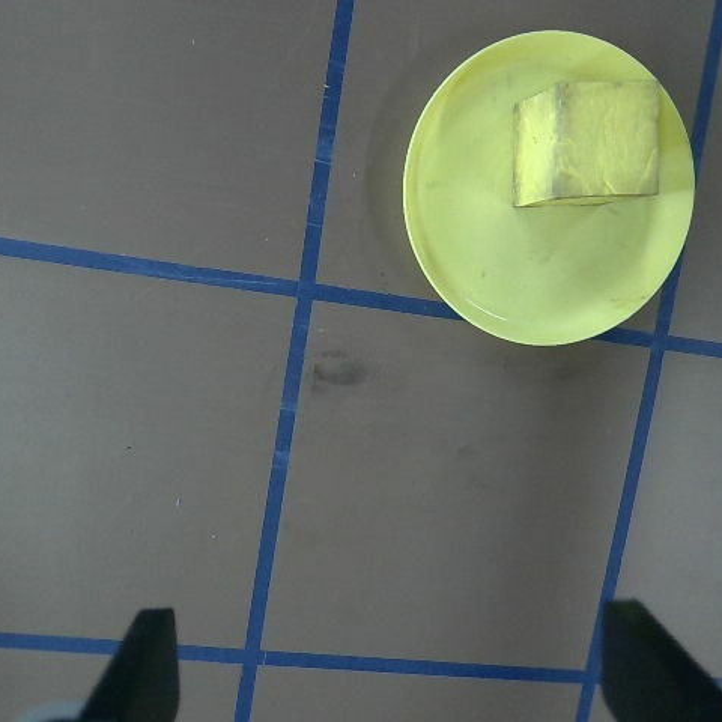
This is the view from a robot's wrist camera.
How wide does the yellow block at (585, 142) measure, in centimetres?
8.0 cm.
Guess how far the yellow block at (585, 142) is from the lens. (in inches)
14.6 in.
